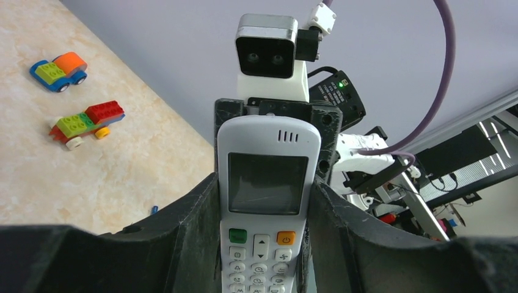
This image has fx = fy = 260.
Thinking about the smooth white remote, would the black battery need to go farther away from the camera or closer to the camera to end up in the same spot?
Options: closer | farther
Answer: closer
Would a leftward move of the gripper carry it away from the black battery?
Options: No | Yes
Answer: Yes
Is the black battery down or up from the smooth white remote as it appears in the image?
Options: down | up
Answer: up
